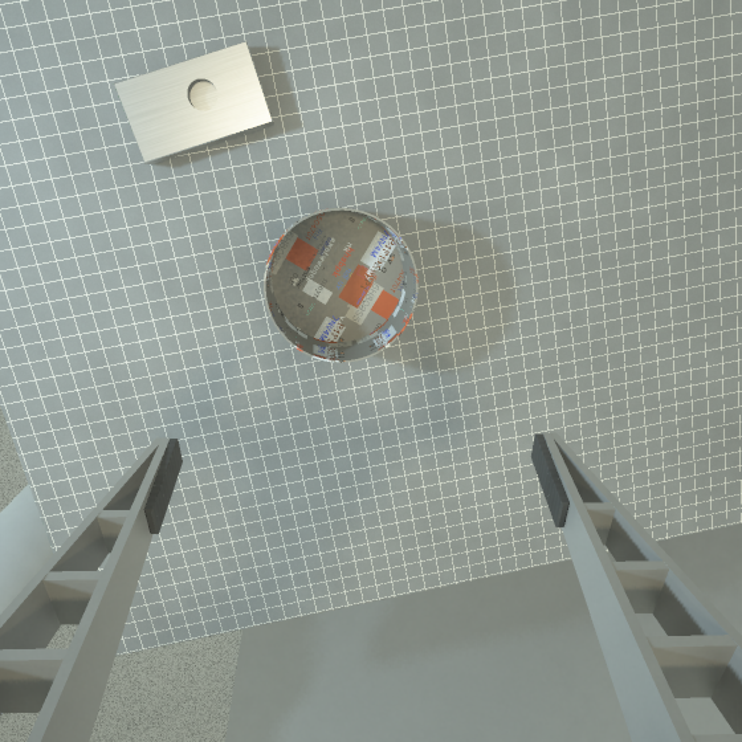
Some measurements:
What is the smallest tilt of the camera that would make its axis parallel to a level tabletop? Approx. 74°.
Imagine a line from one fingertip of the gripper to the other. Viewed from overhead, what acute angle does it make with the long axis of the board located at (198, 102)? Approx. 17°.
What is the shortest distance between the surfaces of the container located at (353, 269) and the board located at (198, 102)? Approx. 5 cm.
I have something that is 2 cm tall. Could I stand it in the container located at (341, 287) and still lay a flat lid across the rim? Yes.
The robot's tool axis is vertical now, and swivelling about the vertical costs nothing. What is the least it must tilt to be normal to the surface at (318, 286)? Approx. 0°.
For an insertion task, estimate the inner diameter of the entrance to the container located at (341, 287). Approx. 8 cm.
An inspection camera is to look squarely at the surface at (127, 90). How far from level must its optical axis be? Approx. 90°.
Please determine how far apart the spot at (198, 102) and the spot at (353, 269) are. Approx. 12 cm.
